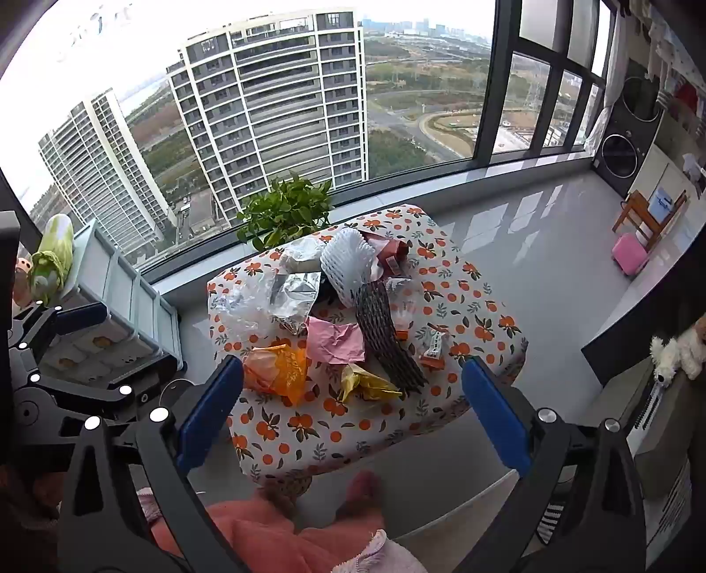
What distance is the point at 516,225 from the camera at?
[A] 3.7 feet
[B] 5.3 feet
B

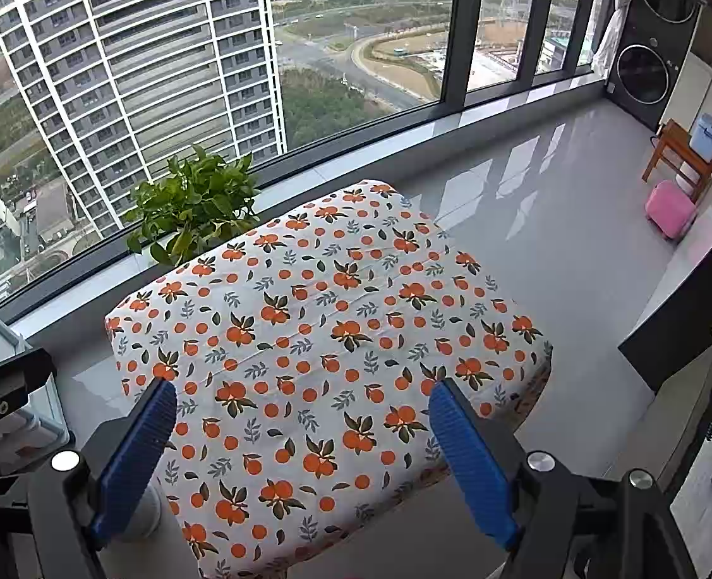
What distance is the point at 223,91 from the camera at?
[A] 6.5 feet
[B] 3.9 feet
B

